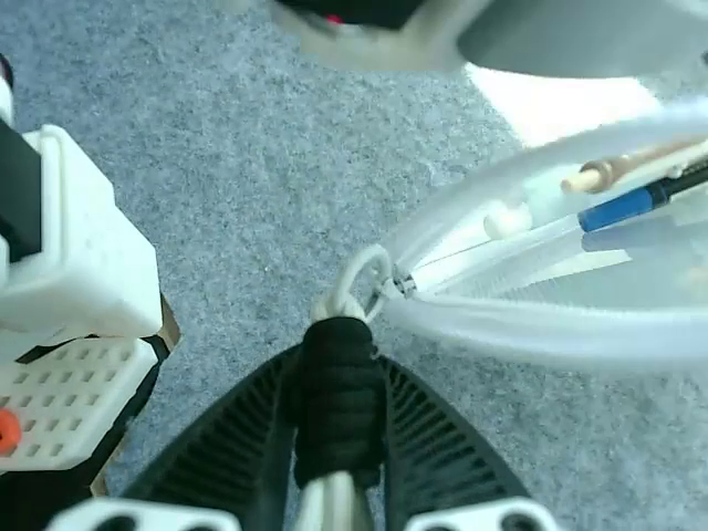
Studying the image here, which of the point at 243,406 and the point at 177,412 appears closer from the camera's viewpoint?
the point at 243,406

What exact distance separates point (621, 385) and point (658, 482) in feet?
0.13

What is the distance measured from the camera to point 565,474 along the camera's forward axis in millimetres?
208

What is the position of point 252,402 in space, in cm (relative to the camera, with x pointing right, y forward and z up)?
(-2.4, 10.5, -2.9)

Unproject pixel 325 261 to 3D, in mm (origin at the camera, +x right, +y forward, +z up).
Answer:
(-20, 239, 2)

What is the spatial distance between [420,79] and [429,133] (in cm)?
3.5

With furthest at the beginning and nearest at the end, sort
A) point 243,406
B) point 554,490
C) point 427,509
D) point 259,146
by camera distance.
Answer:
point 259,146 → point 554,490 → point 243,406 → point 427,509

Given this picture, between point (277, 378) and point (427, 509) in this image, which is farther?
point (277, 378)

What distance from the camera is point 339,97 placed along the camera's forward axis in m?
0.27

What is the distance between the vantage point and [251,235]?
0.795 ft

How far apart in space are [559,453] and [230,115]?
0.23m

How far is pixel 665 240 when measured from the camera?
0.24 m

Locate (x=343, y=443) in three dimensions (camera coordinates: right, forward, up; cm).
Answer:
(-0.5, 10.2, -3.6)

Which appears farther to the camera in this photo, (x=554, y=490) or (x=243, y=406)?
(x=554, y=490)

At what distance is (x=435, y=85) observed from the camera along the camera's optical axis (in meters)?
0.28

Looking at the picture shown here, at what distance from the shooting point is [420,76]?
0.910 feet

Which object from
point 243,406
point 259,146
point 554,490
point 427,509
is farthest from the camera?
point 259,146

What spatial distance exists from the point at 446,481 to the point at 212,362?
0.16 m

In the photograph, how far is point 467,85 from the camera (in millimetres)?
275

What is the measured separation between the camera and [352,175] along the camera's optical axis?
25.5 centimetres

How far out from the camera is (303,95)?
0.889 ft

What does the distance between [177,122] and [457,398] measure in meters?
0.20

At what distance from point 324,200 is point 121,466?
147 millimetres
